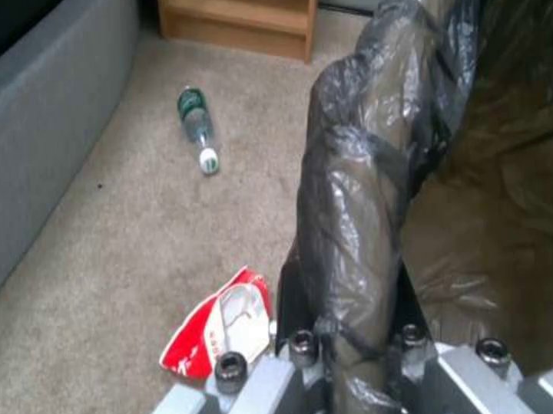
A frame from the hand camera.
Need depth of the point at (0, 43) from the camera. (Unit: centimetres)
About 49.1 centimetres from the camera.
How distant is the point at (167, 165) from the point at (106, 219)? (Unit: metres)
Estimated: 0.154 metres.
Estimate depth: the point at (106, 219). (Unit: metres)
Maybe 0.682 metres.
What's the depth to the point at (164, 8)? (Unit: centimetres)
Looks like 107.3 centimetres.
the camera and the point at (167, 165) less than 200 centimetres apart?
yes
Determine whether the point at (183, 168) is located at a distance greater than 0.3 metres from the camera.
yes
